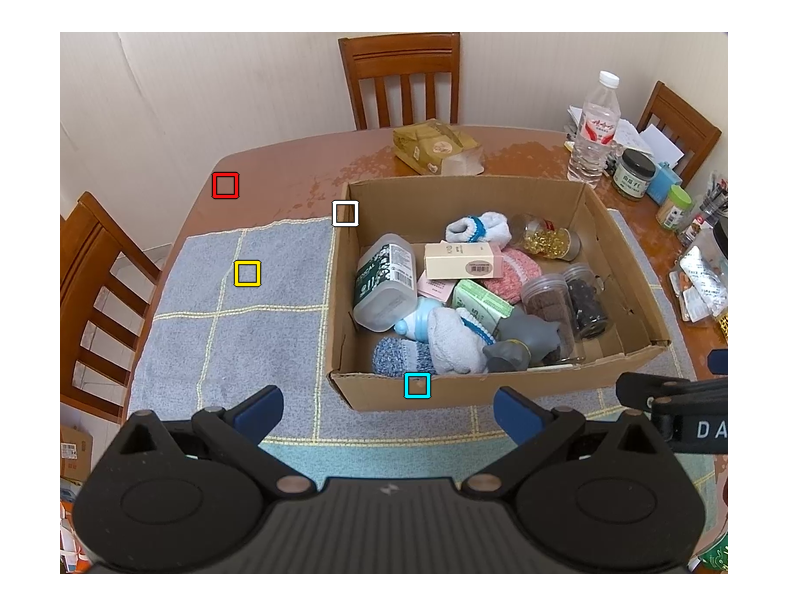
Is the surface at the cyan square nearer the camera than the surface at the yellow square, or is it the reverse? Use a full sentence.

The surface at the cyan square and the surface at the yellow square differ in depth, and the closer of them is the surface at the cyan square.

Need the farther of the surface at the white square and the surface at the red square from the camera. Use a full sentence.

Between the surface at the white square and the surface at the red square, the more distant from the lens is the surface at the red square.

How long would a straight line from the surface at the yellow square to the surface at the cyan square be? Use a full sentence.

The real-world distance between the surface at the yellow square and the surface at the cyan square is approximately 0.288 m.

